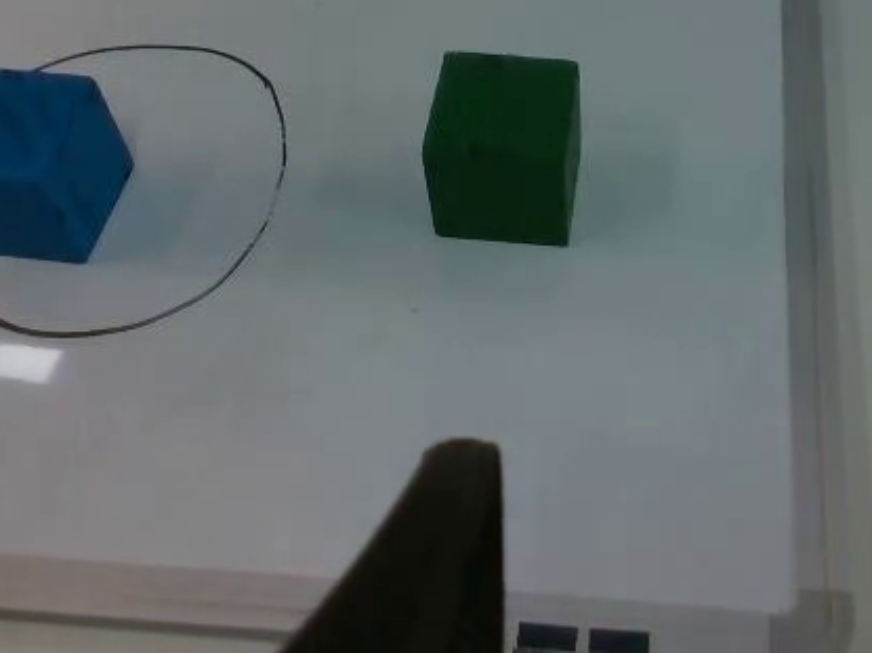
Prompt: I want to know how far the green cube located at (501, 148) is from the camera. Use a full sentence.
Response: In camera coordinates, the green cube located at (501, 148) has a depth of 432 millimeters.

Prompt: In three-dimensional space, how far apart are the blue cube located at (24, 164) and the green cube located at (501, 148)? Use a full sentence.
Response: The direct distance between the blue cube located at (24, 164) and the green cube located at (501, 148) works out to 163 millimeters.

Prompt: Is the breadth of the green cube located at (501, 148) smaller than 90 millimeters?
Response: yes

